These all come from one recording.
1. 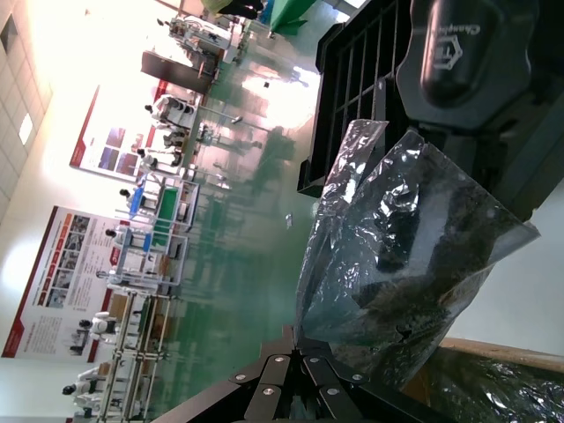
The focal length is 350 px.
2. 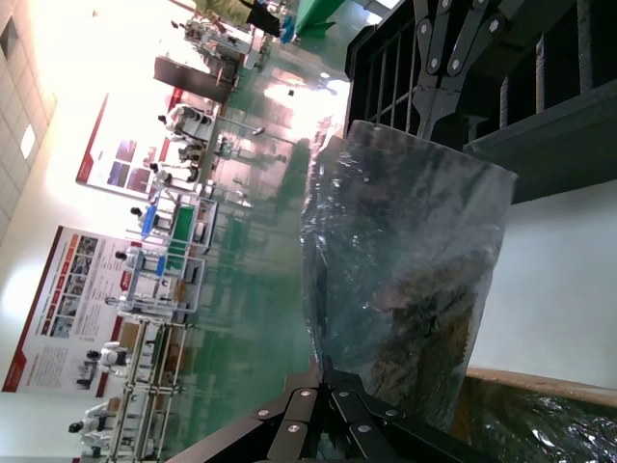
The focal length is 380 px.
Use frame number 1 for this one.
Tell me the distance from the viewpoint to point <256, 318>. around 9.8 ft
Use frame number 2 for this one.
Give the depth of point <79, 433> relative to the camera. around 18.7 ft
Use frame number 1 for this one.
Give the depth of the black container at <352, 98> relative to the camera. around 1.9 ft
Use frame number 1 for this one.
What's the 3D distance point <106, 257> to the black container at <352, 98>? around 21.8 ft
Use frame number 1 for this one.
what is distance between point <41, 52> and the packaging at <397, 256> around 24.5 ft
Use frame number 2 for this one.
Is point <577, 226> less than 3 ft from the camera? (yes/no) yes
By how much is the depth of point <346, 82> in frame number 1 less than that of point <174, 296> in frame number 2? 18.4 ft
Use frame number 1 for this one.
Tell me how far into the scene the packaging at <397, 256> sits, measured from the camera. around 0.5 ft
